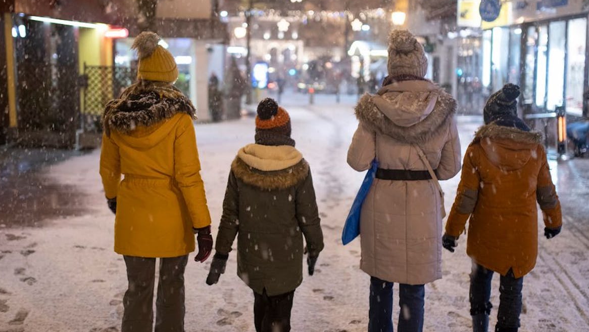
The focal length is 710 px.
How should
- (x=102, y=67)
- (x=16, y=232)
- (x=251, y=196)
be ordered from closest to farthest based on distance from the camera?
(x=251, y=196) < (x=16, y=232) < (x=102, y=67)

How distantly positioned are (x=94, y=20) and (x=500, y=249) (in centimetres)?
1619

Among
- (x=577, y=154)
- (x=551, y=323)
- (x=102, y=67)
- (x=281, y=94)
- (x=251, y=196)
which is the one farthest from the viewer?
(x=281, y=94)

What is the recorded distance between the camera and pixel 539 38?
59.1 ft

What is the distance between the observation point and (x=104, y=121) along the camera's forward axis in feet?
12.9

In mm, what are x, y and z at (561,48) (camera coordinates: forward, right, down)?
(16424, 6124, -2690)

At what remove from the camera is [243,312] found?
525 centimetres

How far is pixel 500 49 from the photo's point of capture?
2168 cm

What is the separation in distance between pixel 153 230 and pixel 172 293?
563 mm

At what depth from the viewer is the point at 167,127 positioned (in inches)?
150

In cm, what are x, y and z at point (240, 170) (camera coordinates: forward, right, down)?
(379, -29, 2)

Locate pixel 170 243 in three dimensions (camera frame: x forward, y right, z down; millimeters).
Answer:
(3920, -685, 425)

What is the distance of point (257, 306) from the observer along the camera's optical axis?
13.0ft

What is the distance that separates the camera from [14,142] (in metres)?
15.8

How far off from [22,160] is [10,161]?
0.69 feet

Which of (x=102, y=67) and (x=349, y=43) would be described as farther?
(x=349, y=43)

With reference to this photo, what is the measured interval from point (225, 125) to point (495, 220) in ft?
60.9

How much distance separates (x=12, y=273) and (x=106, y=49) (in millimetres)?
17843

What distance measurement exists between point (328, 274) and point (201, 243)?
260 centimetres

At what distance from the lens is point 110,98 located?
16.8m

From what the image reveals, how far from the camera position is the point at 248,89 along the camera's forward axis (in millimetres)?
33137

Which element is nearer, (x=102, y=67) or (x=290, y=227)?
(x=290, y=227)

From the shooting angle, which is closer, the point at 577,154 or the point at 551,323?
the point at 551,323
